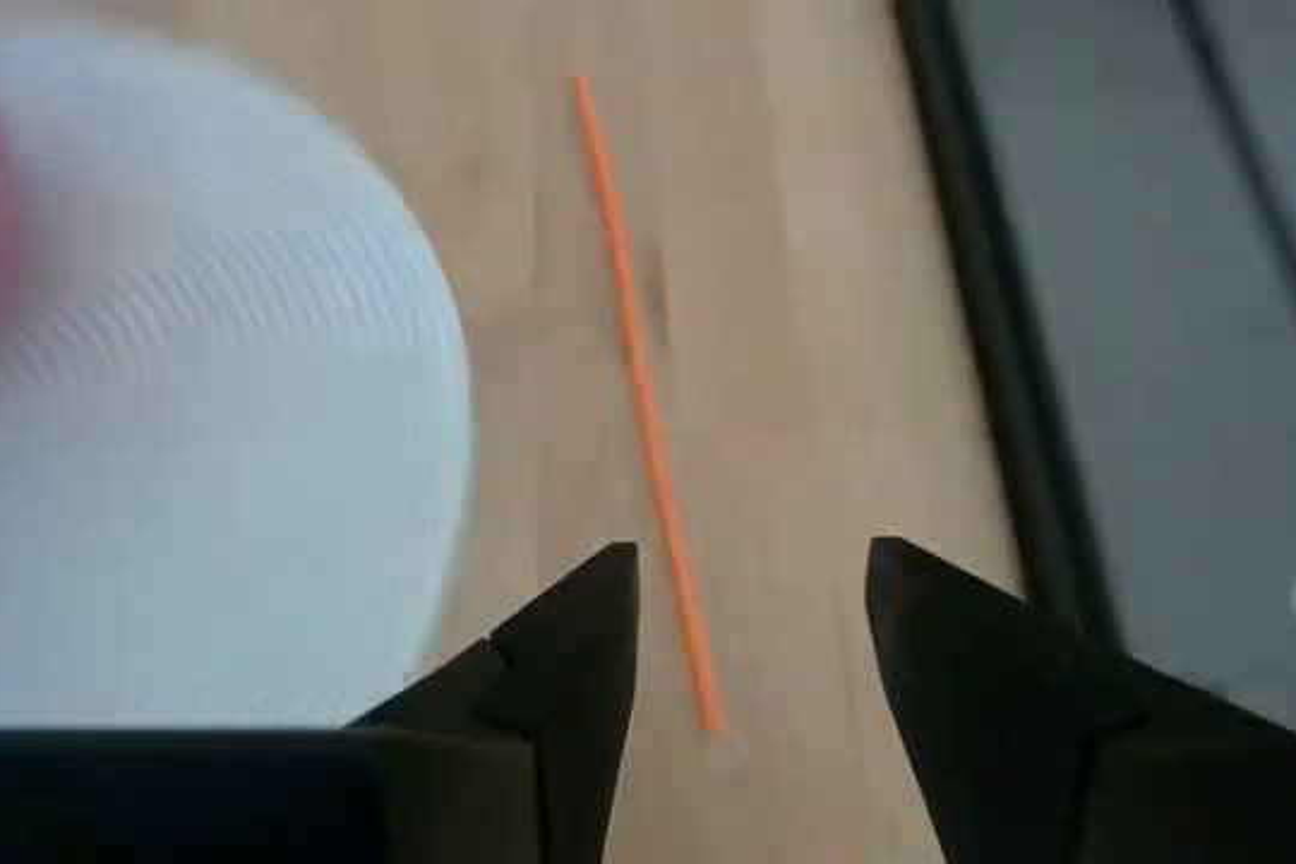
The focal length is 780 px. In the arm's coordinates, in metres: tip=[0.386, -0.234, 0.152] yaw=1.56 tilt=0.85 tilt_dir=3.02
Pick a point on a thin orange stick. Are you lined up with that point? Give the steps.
Thin orange stick: pixel (697, 632)
Going straight down, the gripper lands at: (655, 714)
Offset right in the image: about 0.013 m
Offset up in the image: about 0.025 m
Image right, in the arm's axes = (cos(yaw), sin(yaw)) = (cos(1.56), sin(1.56)) = (0.011, 1.000)
Image up, in the arm's axes = (-sin(yaw), cos(yaw)) = (-1.000, 0.011)
Move = offset right * image right + offset up * image up = 0.013 * (0.011, 1.000) + 0.025 * (-1.000, 0.011) = (-0.025, 0.013) m
New position = tip + move = (0.386, -0.234) + (-0.025, 0.013) = (0.361, -0.221) m
Distance to move = sqrt((-0.025)^2 + 0.013^2) = 0.028 m
Lined up (within 0.02 m)? 0.028 >= 0.02, so no
